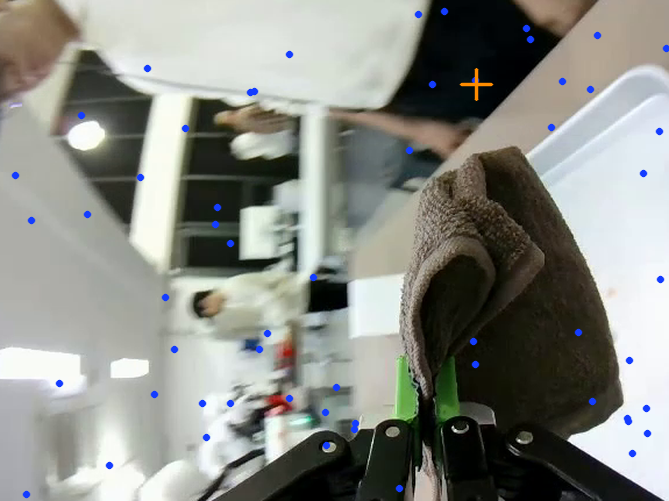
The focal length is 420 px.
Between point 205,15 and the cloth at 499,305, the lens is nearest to the cloth at 499,305.
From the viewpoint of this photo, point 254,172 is 647 centimeters away.
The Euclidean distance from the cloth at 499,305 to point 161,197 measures 637 centimeters.
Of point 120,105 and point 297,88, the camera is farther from point 120,105.
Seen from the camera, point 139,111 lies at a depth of 616 centimeters.
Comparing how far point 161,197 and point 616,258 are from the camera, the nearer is point 616,258.
